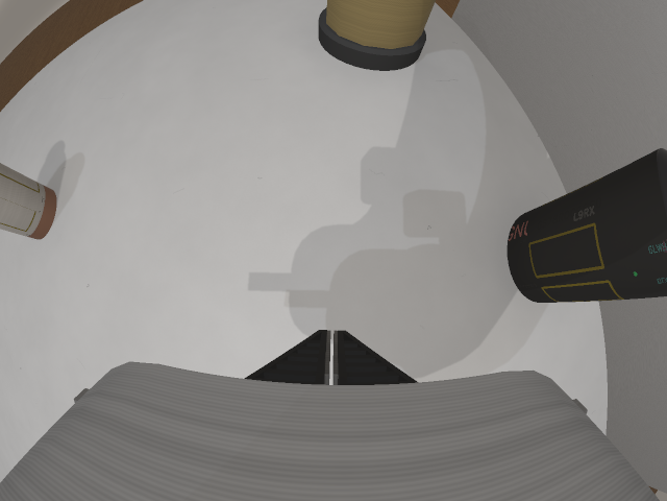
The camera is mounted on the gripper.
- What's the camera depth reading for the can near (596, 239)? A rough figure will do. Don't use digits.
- eight centimetres
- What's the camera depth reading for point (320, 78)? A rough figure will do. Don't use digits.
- seventeen centimetres
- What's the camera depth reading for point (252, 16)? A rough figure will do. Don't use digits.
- nineteen centimetres
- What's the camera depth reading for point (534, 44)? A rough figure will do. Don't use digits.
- twenty-eight centimetres
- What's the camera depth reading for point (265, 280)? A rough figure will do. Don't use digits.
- fifteen centimetres
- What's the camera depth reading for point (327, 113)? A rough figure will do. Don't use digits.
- seventeen centimetres
